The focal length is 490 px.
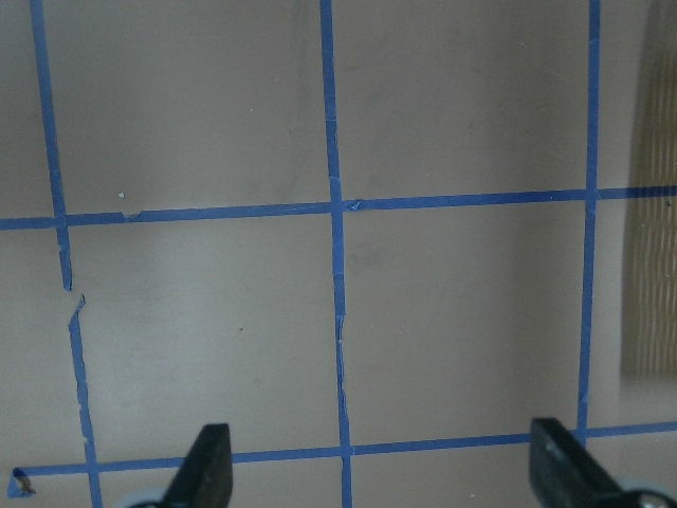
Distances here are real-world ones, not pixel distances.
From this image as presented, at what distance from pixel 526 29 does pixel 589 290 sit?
0.250 metres

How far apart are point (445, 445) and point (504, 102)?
0.335 metres

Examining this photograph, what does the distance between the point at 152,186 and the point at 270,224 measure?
4.28 inches

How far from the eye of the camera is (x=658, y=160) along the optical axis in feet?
1.497

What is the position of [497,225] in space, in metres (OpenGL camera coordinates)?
(0.143, 0.023, -0.458)

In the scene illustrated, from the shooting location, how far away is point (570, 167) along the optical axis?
0.453 m

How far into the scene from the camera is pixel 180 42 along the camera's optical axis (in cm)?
41.7

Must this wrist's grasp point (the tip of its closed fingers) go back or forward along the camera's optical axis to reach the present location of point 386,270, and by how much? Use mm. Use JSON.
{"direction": "forward", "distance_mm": 299}

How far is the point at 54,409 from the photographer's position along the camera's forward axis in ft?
1.515

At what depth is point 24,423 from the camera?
1.517 ft

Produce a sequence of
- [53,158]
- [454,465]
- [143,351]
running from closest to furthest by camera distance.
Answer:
[53,158] < [143,351] < [454,465]

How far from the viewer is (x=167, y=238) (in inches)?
17.44

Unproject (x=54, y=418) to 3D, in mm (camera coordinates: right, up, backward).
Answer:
(-276, -160, -463)

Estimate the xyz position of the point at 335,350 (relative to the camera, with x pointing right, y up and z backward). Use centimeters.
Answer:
(-0.9, -9.6, -46.9)

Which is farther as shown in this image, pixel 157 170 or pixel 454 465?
pixel 454 465

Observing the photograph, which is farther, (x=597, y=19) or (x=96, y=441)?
(x=96, y=441)

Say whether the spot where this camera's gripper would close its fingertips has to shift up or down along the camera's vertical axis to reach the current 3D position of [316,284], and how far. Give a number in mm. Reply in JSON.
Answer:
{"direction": "up", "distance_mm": 29}

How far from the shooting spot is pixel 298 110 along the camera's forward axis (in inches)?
17.00

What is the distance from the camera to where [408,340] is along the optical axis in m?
0.471

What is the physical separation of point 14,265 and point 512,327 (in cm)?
46.6

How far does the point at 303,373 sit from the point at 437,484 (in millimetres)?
182

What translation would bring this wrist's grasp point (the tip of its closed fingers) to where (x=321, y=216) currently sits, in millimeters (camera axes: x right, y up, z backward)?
(-33, 91, -288)

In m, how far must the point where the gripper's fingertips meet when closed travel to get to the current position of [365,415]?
0.337

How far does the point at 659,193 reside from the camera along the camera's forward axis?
1.514 ft

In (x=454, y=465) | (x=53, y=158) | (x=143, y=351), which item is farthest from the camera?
(x=454, y=465)

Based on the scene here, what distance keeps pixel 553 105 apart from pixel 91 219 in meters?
0.429

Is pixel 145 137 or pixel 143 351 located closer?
pixel 145 137
